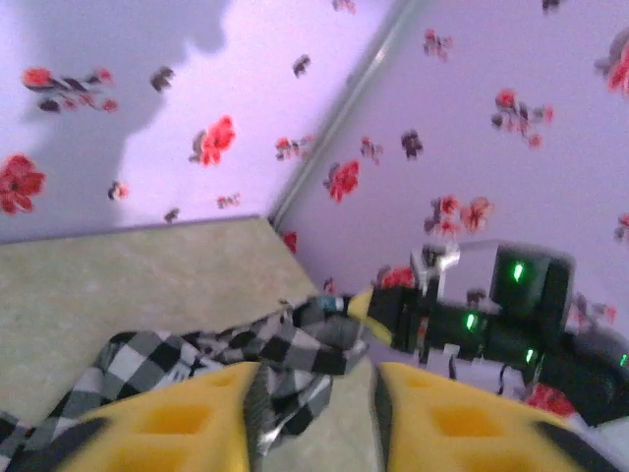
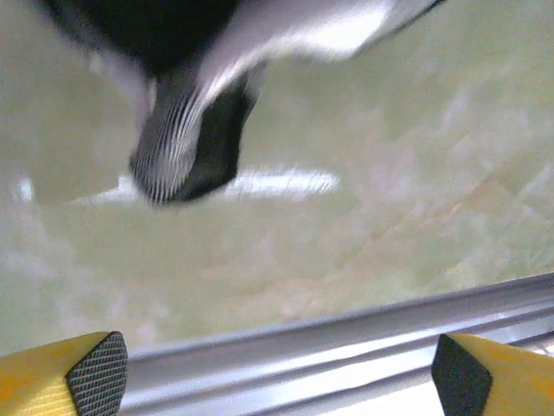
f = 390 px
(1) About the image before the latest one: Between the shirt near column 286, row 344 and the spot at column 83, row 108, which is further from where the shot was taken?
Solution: spot at column 83, row 108
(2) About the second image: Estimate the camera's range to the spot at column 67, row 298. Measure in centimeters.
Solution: 14.2
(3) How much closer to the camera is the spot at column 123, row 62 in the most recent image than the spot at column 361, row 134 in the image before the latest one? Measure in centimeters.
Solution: 77.2
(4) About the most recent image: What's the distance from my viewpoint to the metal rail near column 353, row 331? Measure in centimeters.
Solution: 21.6
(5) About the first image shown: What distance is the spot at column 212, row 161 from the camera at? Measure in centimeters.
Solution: 79.0
